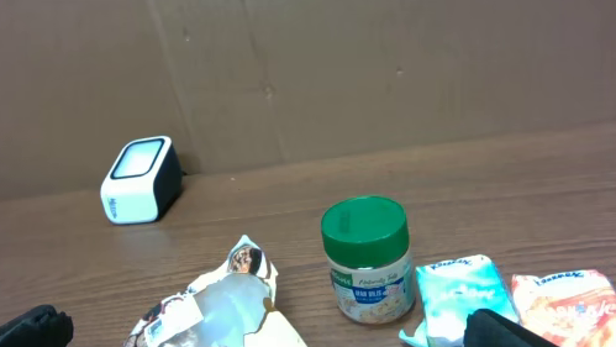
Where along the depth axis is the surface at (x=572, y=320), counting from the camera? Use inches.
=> about 9.3 in
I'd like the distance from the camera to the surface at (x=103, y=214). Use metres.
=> about 0.615 m
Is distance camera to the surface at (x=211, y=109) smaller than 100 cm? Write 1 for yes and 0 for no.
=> 1
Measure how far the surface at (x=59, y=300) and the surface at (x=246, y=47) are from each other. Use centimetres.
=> about 41.2 cm
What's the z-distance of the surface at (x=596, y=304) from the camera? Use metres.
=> about 0.239 m
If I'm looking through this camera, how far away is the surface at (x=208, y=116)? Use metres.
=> about 0.645 m
